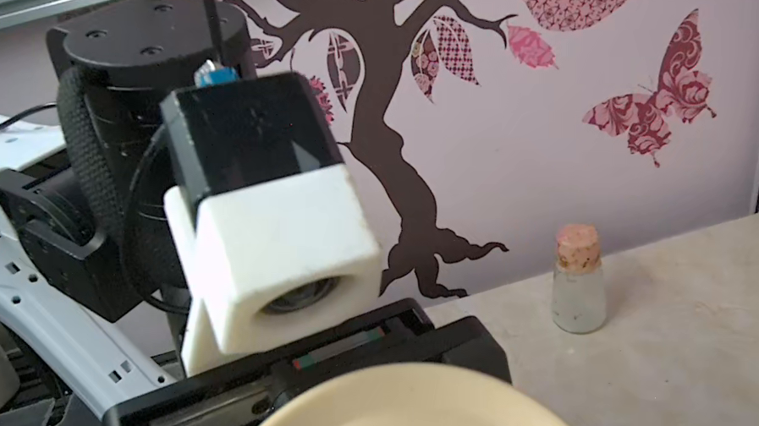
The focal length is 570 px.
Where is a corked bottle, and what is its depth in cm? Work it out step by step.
Position in the image: (579, 274)
Edges: (578, 224), (578, 333)
Size in the image = 333 - 224 = 109 px
Physical size ≈ 12.2 cm
Distance from the camera = focal length × physical size / size in the image = 570 × 12.2 / 109 = 63.8 cm
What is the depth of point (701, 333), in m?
0.641
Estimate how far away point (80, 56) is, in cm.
17.8
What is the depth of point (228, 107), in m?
0.114
